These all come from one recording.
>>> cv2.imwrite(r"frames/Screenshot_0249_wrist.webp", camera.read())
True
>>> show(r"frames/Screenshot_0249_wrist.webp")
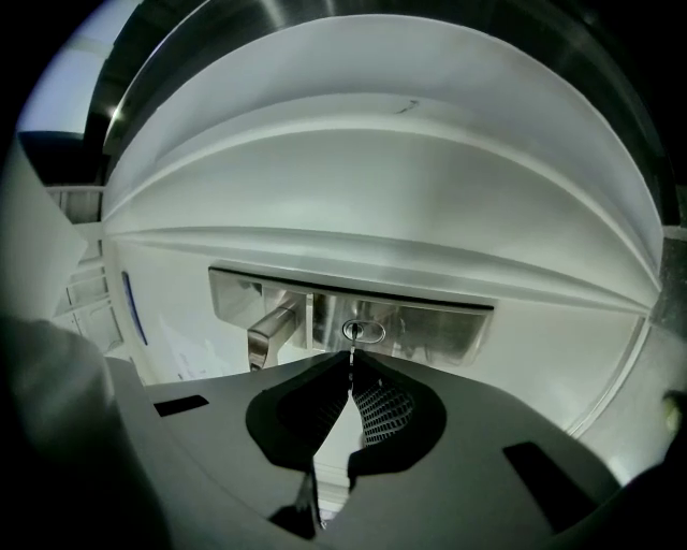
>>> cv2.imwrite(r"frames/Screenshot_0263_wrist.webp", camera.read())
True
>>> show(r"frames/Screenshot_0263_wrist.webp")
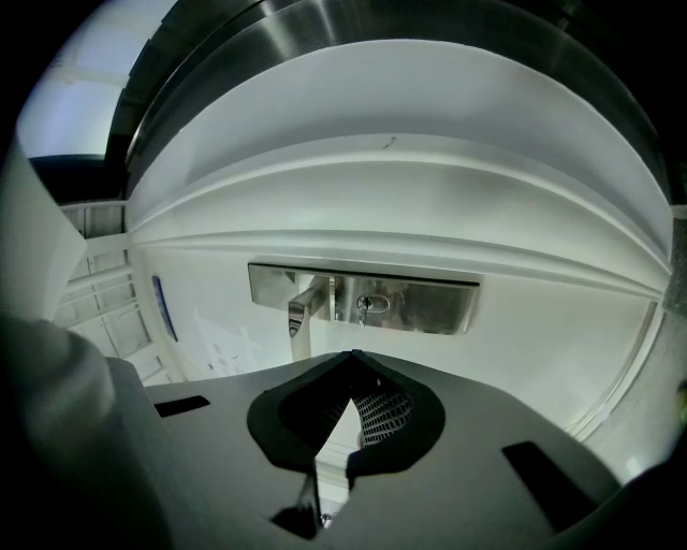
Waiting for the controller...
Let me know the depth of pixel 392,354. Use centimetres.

21.0 cm

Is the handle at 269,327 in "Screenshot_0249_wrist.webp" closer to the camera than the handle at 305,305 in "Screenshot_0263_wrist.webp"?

Yes

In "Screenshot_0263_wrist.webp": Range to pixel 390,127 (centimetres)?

11.3 cm

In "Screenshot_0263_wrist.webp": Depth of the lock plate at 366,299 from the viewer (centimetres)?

19.3 cm

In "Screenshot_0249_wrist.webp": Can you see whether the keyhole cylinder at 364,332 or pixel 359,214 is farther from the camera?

The keyhole cylinder at 364,332

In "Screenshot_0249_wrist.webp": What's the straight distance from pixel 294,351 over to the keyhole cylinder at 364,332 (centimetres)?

9.1 cm

